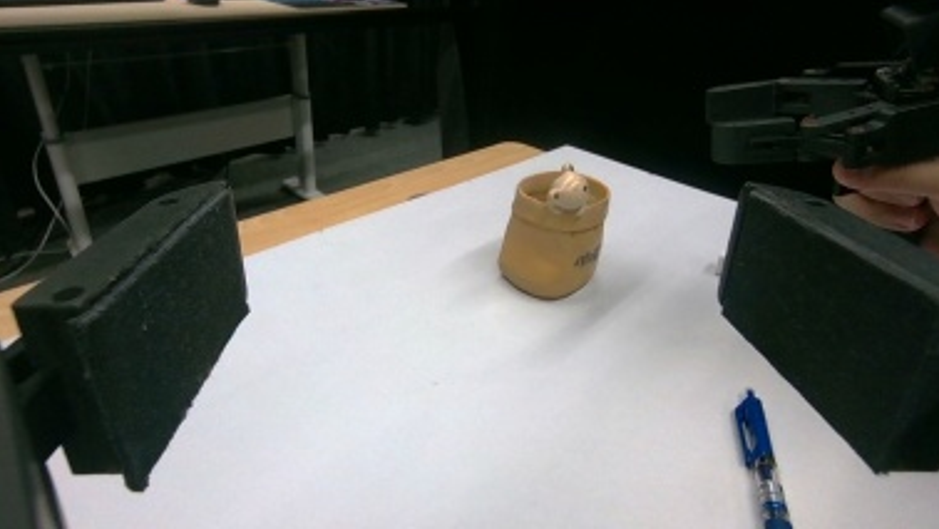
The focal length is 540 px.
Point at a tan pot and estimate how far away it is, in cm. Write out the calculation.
Pixel: (552, 239)
Endpoints: (510, 223), (599, 246)
Size in the image = √((599 − 510)² + (246 − 223)²) = 92 px
Physical size ≈ 7.2 cm
Depth = focal length × physical size / size in the image = 540 × 7.2 / 92 = 42.3 cm
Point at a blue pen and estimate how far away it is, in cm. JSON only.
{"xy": [748, 413], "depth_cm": 31.4}
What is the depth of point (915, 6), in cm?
28.1
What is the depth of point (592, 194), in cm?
42.4
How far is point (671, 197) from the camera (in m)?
0.61
